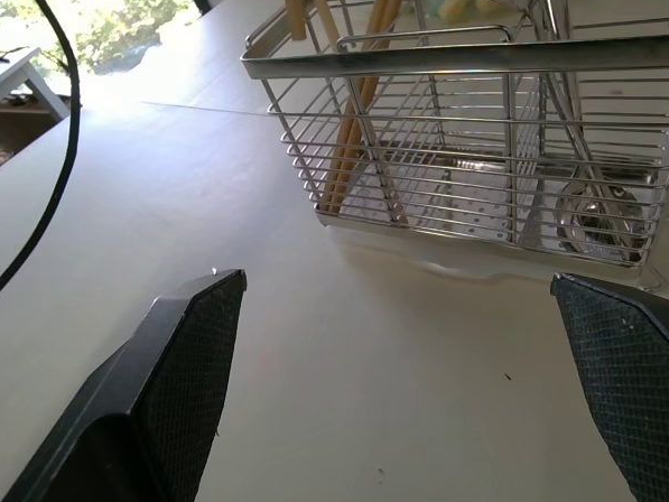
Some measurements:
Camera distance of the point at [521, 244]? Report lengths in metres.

Around 0.262 metres.

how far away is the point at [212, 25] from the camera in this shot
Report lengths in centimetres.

Roughly 82.1 centimetres.

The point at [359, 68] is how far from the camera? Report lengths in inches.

That's 8.1 inches.

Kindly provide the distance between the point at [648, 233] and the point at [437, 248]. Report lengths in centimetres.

Around 11.7 centimetres, point to point.

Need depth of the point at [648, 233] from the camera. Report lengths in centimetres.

Roughly 23.0 centimetres.

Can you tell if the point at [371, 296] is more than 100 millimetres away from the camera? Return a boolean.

true

